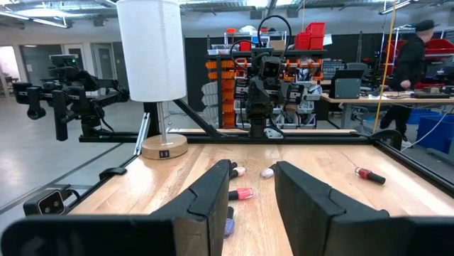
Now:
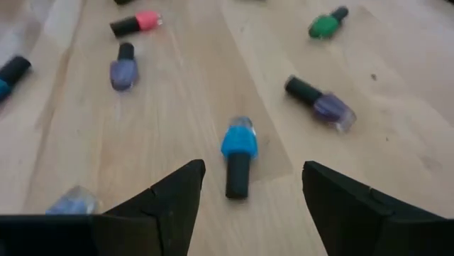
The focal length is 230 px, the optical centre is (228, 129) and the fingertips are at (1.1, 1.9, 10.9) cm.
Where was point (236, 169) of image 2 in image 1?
out of view
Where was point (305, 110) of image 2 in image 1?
out of view
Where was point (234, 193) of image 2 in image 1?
out of view
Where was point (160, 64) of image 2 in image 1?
[248, 224]
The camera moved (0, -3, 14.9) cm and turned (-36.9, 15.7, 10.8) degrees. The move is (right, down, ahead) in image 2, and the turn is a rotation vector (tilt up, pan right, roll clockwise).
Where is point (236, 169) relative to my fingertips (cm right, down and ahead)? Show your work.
Same point in image 1: out of view, so can't triangulate
Depth ≈ 15.3 cm
Right of the camera = (x − centre x) × depth ÷ focal length = (236 − 228) × 15.3 ÷ 230 = 0.5 cm
Down from the camera = (y − centre y) × depth ÷ focal length = (169 − 129) × 15.3 ÷ 230 = 2.7 cm
Offset = (right, down, depth) − fingertips = (0.5, 2.7, 15.3) − (1.1, 1.9, 10.9) = (-0.6, 0.8, 4.4) cm
Between the fingers? no
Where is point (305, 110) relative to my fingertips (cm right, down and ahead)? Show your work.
Same point in image 1: out of view, so can't triangulate
Depth ≈ 20.1 cm
Right of the camera = (x − centre x) × depth ÷ focal length = (305 − 228) × 20.1 ÷ 230 = 6.7 cm
Down from the camera = (y − centre y) × depth ÷ focal length = (110 − 129) × 20.1 ÷ 230 = -1.7 cm
Offset = (right, down, depth) − fingertips = (6.7, -1.7, 20.1) − (1.1, 1.9, 10.9) = (5.6, -3.6, 9.2) cm
Between the fingers? no
